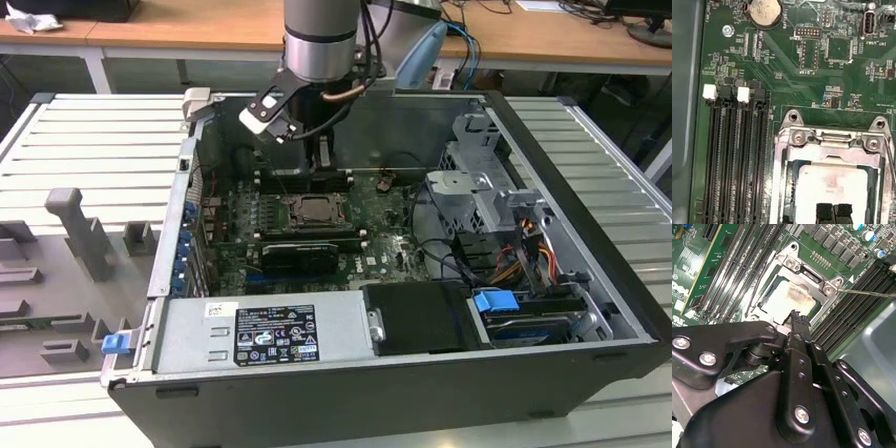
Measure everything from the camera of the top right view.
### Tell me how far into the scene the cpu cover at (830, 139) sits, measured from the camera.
Roughly 201 mm from the viewpoint.

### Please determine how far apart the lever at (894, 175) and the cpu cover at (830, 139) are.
47 mm or so.

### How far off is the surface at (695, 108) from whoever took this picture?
Depth: 215 mm.

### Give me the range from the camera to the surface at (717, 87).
That's 199 mm.

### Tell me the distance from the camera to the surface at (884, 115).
The surface at (884, 115) sits about 202 mm away.

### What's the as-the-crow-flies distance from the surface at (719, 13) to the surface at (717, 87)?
About 50 mm, straight-line.

